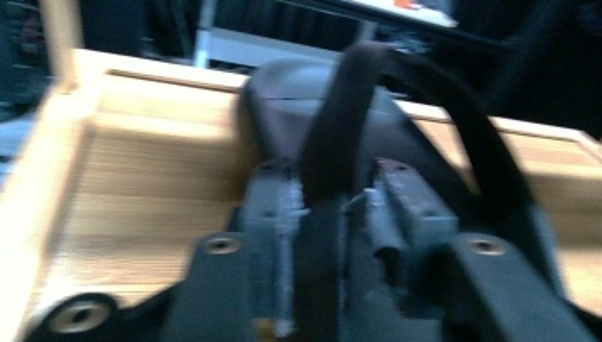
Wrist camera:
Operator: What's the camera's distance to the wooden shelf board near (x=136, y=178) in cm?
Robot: About 15.5 centimetres.
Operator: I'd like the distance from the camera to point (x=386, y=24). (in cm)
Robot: About 120.9 centimetres.
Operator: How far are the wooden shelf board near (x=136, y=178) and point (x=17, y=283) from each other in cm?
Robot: About 6.0 centimetres.
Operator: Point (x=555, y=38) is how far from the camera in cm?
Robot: About 123.5 centimetres.
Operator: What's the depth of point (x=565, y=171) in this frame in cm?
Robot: About 30.3 centimetres.
